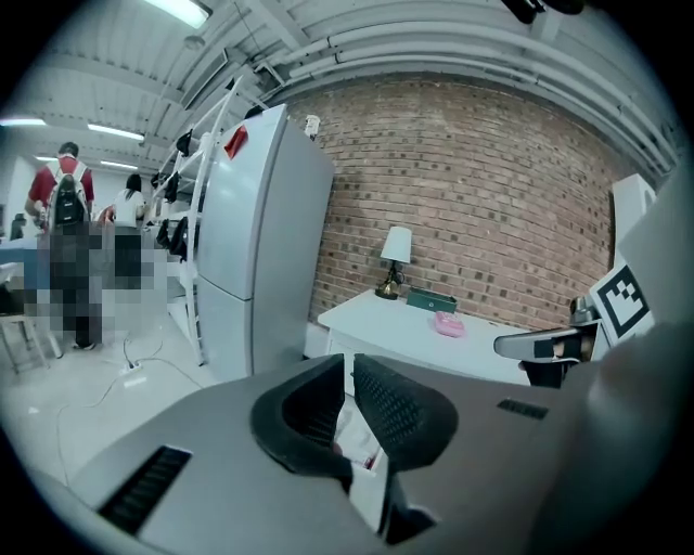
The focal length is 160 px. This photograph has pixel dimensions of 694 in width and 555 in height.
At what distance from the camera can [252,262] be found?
633mm

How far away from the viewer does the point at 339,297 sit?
116.0cm

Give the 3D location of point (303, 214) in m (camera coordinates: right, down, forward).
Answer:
(-0.244, -0.341, 0.859)

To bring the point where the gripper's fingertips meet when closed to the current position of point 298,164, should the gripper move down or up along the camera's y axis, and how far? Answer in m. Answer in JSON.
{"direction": "up", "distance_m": 0.607}

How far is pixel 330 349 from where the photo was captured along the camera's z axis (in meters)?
0.552

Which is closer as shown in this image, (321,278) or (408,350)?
(408,350)

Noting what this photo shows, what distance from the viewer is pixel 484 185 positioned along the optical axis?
754 mm

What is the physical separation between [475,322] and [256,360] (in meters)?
1.191

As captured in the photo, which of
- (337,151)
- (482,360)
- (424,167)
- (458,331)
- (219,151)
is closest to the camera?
(482,360)

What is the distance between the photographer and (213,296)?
0.736 metres

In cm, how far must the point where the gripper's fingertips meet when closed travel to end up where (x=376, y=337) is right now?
36.2

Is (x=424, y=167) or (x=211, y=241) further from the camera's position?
(x=424, y=167)

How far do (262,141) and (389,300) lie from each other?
96.7 cm

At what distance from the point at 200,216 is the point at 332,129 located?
3.927 feet

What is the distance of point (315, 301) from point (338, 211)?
0.695 metres

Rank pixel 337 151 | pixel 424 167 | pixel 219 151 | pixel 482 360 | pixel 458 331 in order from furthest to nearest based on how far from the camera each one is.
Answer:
pixel 337 151
pixel 424 167
pixel 219 151
pixel 458 331
pixel 482 360

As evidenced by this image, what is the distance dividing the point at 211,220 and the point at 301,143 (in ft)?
1.999

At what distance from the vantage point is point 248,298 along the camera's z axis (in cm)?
65.7

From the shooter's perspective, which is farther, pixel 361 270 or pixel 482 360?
pixel 361 270

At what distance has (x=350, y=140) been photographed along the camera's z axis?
3.430ft

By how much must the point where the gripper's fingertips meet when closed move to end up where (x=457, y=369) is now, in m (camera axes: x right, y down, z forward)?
(0.269, 0.183, 0.225)

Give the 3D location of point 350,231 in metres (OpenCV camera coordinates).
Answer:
(0.025, -0.302, 1.096)

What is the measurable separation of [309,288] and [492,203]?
1315 mm

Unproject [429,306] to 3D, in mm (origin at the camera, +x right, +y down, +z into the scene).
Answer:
(431, 160, 793)

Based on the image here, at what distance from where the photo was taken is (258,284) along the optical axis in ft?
2.272

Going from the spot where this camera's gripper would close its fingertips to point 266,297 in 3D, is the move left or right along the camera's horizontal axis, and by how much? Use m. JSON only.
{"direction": "left", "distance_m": 0.407}

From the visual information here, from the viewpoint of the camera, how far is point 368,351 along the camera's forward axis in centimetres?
49.4
